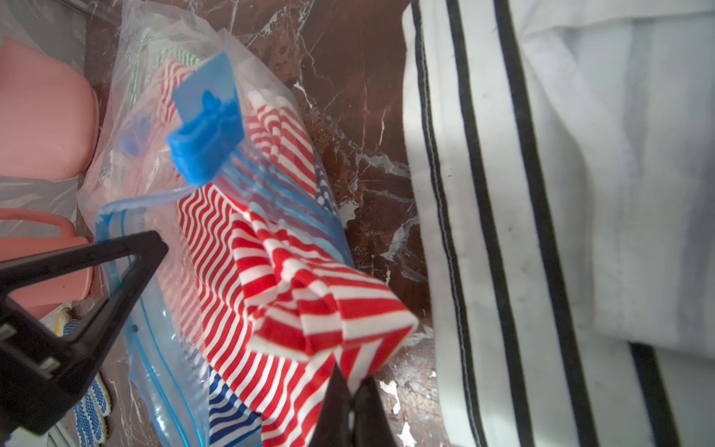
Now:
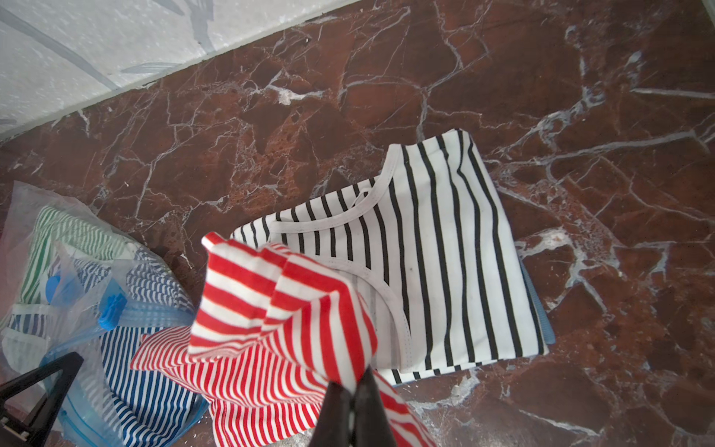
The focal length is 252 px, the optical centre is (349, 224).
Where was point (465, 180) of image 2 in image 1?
out of view
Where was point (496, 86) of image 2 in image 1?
out of view
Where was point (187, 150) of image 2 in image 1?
out of view
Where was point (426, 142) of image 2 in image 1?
out of view
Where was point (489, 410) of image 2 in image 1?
out of view
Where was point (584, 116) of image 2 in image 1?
out of view
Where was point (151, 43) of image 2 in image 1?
out of view
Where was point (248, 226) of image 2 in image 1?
out of view
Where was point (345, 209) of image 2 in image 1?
out of view
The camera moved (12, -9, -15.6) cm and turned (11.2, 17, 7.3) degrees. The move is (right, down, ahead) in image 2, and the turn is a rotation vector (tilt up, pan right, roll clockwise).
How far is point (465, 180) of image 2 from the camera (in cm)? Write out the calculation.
In image 1: out of view, so can't triangulate
Depth by eye ~ 22.7 cm
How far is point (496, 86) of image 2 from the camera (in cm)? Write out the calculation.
In image 1: out of view, so can't triangulate
Depth by eye ~ 27.4 cm
